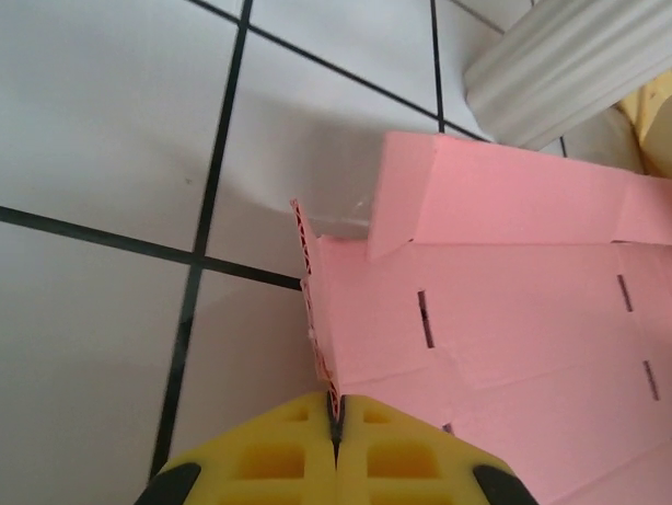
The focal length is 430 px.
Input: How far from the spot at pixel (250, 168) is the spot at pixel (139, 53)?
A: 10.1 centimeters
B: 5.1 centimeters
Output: B
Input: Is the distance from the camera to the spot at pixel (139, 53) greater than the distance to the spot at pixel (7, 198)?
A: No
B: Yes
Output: B
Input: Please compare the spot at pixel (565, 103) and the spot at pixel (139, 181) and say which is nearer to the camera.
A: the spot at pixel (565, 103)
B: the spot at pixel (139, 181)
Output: B
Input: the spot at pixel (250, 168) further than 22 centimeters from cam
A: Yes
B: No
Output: B
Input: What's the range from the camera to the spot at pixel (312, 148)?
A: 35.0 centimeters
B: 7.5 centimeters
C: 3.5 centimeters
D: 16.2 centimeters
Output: D
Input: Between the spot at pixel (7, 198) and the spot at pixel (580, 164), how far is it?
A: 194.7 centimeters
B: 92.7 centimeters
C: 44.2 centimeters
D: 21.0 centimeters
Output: D
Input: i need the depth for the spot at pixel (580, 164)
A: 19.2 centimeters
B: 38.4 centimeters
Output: A
